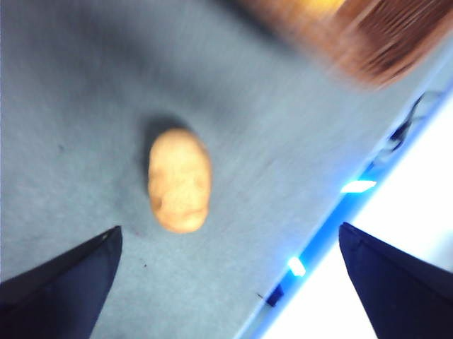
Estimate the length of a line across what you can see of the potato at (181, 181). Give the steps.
True size ≈ 5.9 cm
Edges: (148, 181), (211, 181)
Size in pixels = 211 - 148 = 63 px
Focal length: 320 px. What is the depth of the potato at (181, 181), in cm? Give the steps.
Depth = focal length · true size / size in pixels = 320 · 5.9 / 63 = 30.0 cm
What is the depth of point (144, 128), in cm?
34.1
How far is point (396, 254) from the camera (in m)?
0.091
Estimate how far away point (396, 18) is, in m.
0.331
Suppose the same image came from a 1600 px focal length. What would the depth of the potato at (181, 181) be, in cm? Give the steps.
Depth = focal length · true size / size in pixels = 1600 · 5.9 / 63 = 149.8 cm
